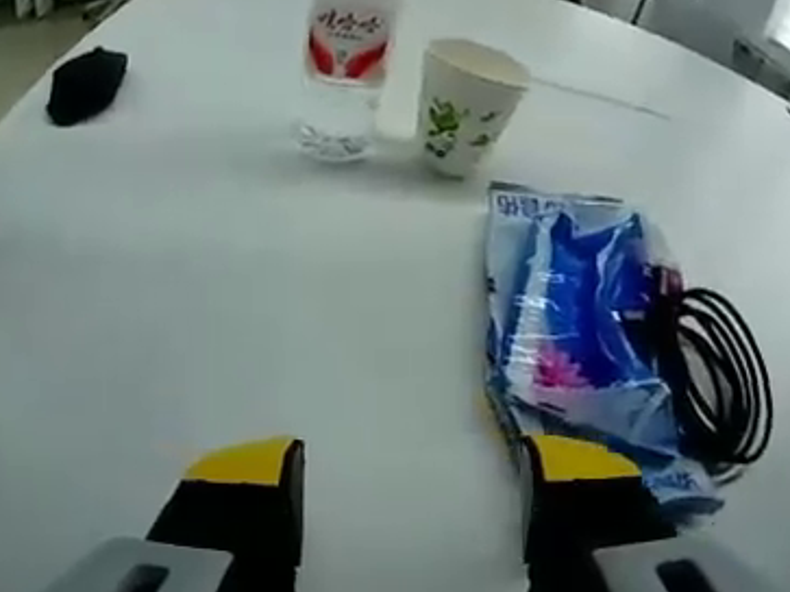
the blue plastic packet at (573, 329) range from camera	8.5 inches
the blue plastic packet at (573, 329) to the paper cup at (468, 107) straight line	5.7 inches
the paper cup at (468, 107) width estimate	2.4 inches
